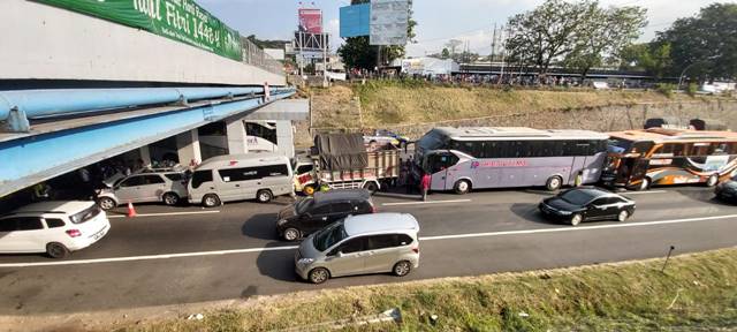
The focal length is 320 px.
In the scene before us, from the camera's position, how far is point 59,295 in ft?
27.8

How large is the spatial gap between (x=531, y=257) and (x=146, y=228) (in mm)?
14184

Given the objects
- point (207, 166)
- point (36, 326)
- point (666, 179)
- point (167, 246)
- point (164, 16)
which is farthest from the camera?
point (666, 179)

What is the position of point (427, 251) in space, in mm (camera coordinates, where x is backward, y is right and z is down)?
(-10898, 2030, 2936)

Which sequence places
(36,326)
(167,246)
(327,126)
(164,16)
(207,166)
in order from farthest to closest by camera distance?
(327,126) → (207,166) → (167,246) → (164,16) → (36,326)

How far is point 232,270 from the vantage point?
9.66 m

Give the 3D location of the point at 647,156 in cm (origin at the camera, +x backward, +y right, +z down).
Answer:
(-1720, 1509, -53)

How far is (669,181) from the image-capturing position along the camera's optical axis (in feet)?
58.9

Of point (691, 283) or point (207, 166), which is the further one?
point (207, 166)

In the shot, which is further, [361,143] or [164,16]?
[361,143]

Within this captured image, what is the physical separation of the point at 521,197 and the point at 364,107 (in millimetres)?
24483

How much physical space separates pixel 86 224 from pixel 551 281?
1445 cm

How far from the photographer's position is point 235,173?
14445 millimetres

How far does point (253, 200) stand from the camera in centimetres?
1536

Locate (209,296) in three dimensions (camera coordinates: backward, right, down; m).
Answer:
(-8.44, -4.23, 3.46)

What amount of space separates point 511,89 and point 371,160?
36054mm

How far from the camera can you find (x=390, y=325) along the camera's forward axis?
7297 mm

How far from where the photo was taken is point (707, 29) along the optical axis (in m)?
65.2

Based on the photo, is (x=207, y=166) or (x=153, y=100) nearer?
(x=153, y=100)

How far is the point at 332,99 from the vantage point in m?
36.7

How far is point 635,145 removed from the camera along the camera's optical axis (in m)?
17.1

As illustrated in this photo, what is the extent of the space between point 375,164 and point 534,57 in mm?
50288

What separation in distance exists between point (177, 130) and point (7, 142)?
519 centimetres
